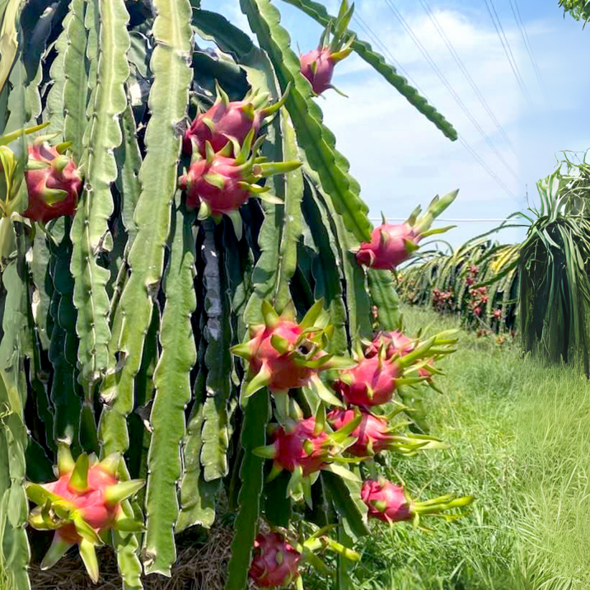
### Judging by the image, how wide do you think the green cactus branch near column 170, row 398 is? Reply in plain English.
To fit around the green cactus branch near column 170, row 398, the fingers should spread 0.044 meters.

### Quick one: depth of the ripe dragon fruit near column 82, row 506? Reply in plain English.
The camera is separated from the ripe dragon fruit near column 82, row 506 by 0.915 meters.

